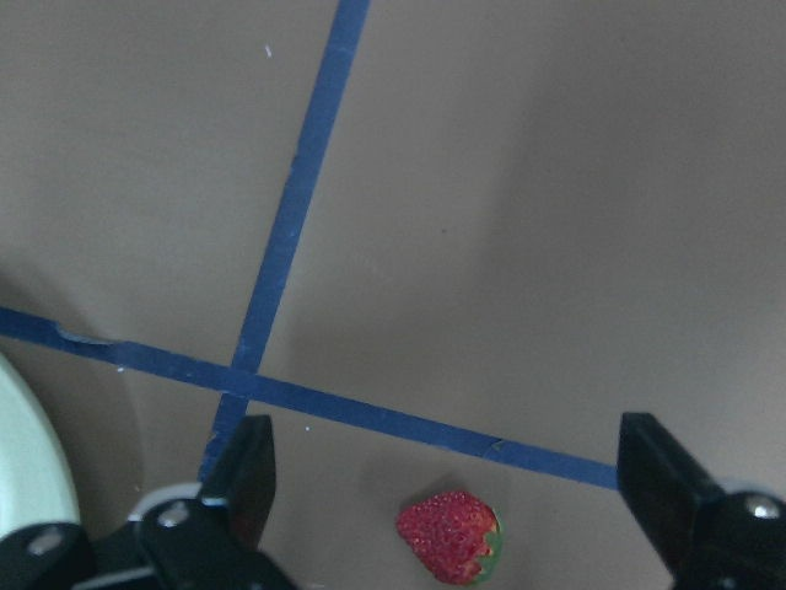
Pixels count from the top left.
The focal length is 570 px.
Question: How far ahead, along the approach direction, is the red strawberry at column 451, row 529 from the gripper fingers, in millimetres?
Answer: 35

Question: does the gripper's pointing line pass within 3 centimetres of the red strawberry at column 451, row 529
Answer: No

